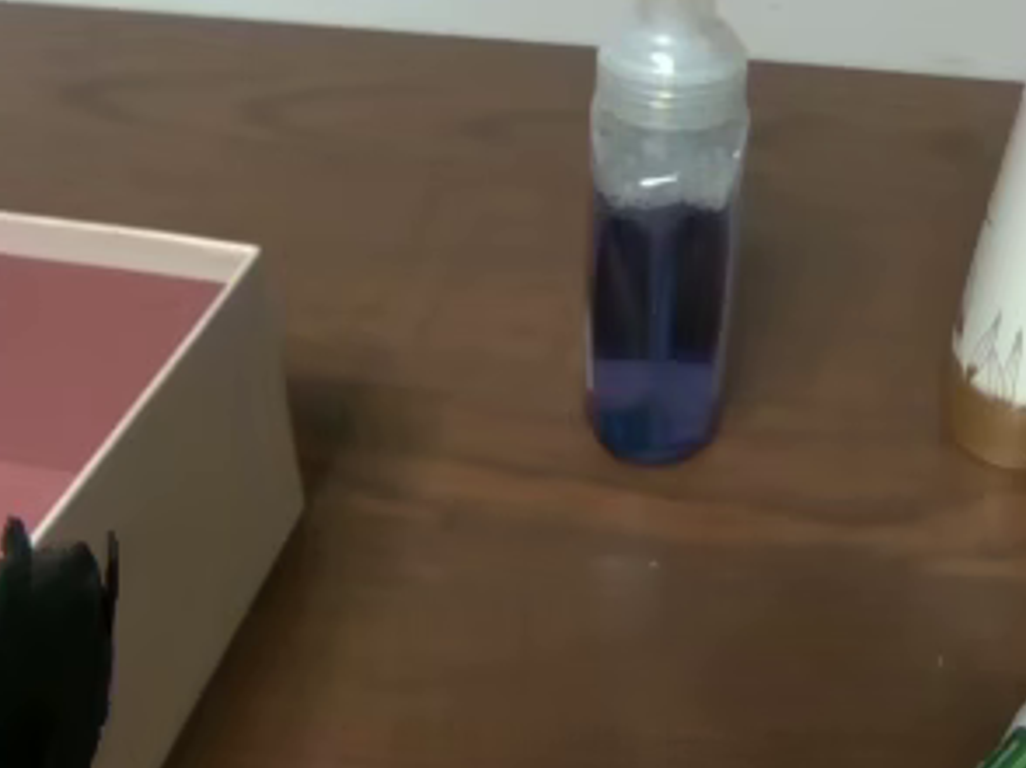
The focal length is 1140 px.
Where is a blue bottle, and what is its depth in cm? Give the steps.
Pixel: (671, 61)
Edge pixels: (595, 176), (738, 180)
Apparent size = sqrt((738 - 595)**2 + (180 - 176)**2) = 143 px
Real size ~ 4.0 cm
Depth = focal length * real size / apparent size = 1140 * 4.0 / 143 = 31.9 cm
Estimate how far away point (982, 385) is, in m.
0.349
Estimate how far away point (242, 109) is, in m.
0.541
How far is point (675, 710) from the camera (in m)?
0.281
